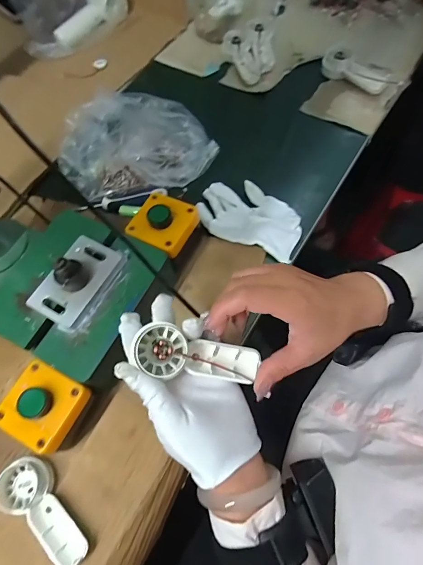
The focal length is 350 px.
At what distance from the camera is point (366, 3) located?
0.631 meters

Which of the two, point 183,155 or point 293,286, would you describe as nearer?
point 293,286

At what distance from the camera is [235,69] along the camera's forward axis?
592 mm

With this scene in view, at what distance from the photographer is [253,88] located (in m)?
0.569

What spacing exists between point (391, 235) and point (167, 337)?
0.940 meters

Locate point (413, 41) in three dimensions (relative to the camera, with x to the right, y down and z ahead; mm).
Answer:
(346, -413, 598)

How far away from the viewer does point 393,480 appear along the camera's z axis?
0.732ft

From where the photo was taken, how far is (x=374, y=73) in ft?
1.815

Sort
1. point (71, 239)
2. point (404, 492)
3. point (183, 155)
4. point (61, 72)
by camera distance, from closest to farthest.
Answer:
point (404, 492) → point (71, 239) → point (183, 155) → point (61, 72)

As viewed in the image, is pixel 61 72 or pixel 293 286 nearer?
pixel 293 286

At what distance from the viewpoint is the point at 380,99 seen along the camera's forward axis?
538 millimetres

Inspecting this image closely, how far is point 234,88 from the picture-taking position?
58.1 centimetres

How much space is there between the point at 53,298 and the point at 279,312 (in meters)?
0.240

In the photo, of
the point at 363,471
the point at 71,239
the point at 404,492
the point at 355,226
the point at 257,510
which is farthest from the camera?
the point at 355,226

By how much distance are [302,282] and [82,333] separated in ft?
0.753

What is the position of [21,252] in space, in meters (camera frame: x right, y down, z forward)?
(-0.224, -0.035, 0.416)

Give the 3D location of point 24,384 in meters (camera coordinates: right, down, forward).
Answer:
(-0.184, 0.101, 0.347)

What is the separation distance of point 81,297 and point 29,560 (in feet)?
0.826

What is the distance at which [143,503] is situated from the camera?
1.149 feet

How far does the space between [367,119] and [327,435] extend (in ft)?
1.512

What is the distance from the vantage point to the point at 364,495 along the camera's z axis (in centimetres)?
22.9

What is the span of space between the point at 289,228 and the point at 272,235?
0.079 ft

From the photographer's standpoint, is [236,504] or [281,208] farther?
[281,208]
